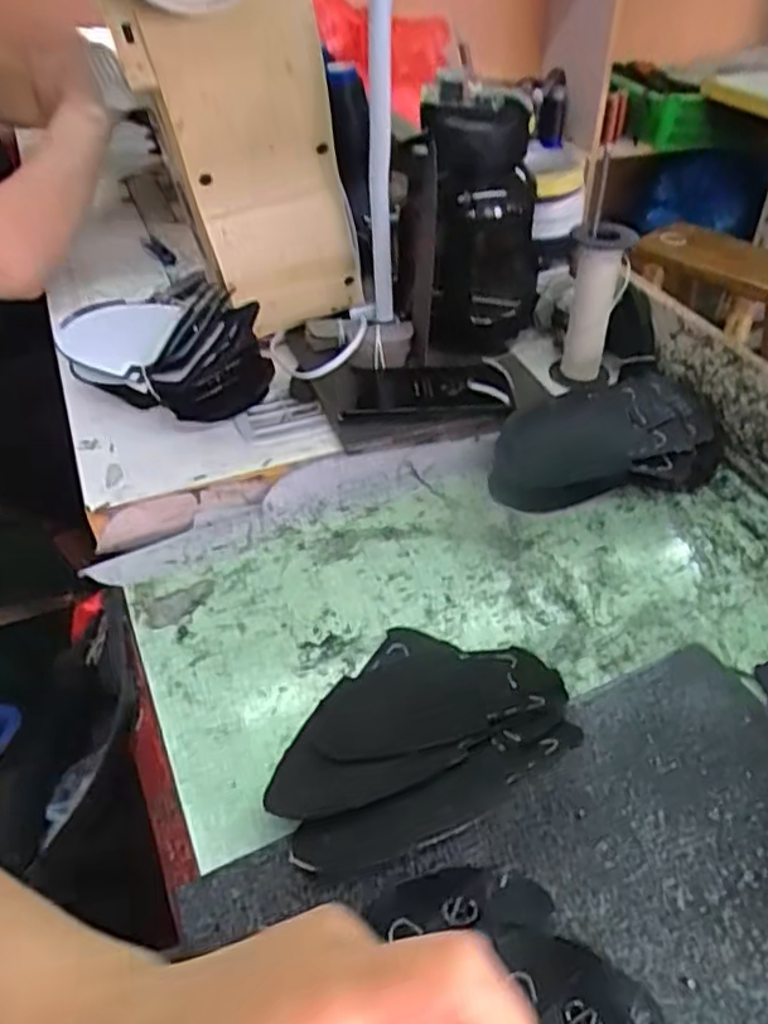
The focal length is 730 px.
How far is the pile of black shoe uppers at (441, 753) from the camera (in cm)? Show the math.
Endpoints: (292, 862), (555, 668)
Actual span: about 19.7 cm
Span in pixels = sqrt((555 - 292)^2 + (862 - 668)^2) = 327 px
Distance = focal length * actual span / span in pixels = 730 * 19.7 / 327 = 44.0 cm
